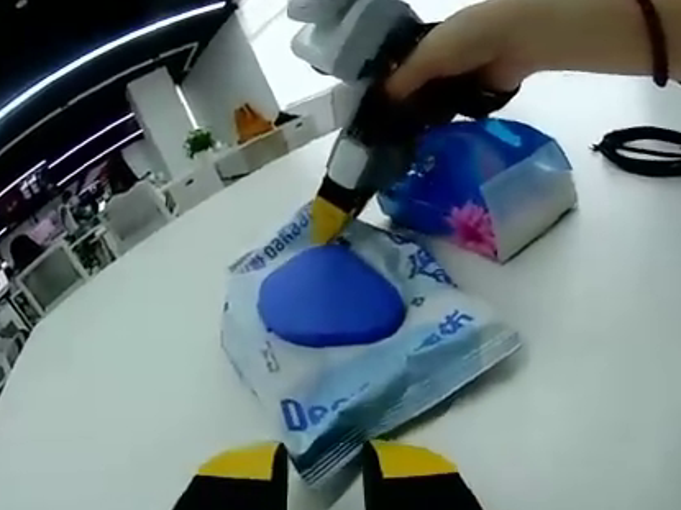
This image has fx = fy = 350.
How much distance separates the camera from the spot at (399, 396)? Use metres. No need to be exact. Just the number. 0.13
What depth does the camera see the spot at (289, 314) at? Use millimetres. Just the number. 195
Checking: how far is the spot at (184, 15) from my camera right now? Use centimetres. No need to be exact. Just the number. 331
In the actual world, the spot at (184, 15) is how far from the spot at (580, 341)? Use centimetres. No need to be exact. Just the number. 491
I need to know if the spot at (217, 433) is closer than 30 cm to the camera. yes
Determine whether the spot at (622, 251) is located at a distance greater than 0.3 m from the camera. no
